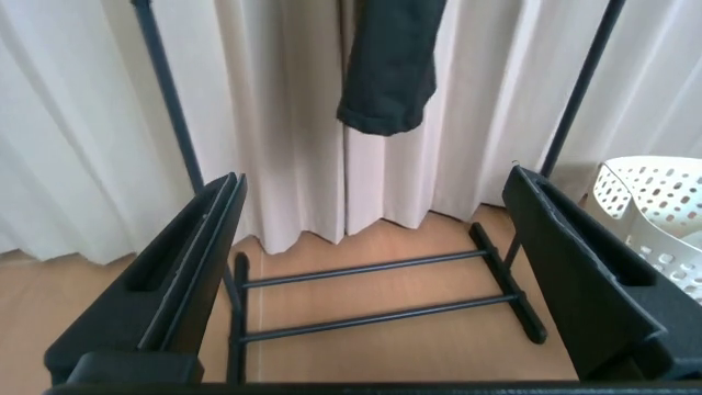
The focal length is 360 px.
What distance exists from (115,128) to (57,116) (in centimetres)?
13.8

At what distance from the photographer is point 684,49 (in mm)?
984

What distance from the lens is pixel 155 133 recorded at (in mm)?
896

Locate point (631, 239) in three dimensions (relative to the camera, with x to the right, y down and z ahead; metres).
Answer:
(0.639, 0.090, 0.798)

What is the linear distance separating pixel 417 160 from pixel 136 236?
877mm

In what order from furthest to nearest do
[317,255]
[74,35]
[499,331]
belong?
[317,255]
[499,331]
[74,35]

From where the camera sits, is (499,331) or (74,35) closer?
(74,35)

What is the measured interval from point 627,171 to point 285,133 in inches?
38.08

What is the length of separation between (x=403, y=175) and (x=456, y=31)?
16.39 inches

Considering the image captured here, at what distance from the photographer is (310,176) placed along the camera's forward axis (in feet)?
3.454

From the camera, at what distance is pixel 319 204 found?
43.41 inches

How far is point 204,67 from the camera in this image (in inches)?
32.33

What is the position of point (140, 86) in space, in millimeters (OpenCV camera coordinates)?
(-479, -263, 822)

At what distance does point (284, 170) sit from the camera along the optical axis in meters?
1.012

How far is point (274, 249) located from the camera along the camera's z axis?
111.9 cm

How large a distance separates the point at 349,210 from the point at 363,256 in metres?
0.160

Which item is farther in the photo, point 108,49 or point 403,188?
point 403,188

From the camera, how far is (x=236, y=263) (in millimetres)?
1104

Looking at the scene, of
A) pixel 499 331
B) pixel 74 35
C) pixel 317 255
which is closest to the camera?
pixel 74 35

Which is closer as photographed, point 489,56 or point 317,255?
point 489,56

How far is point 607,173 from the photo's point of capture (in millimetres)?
997

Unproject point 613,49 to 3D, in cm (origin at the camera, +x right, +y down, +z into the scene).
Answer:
(72.3, -40.7, 96.2)

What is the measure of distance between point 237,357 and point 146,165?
0.557 m
